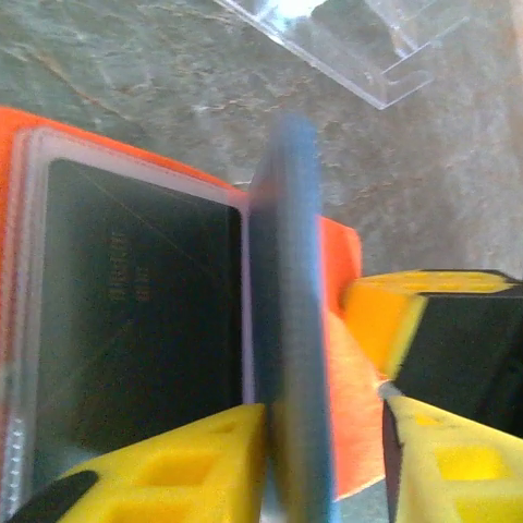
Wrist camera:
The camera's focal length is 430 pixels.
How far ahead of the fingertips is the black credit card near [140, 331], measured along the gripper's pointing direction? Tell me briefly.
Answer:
The black credit card near [140, 331]: 1.6 centimeters.
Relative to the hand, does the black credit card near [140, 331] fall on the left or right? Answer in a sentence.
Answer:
It's left for the black credit card near [140, 331].
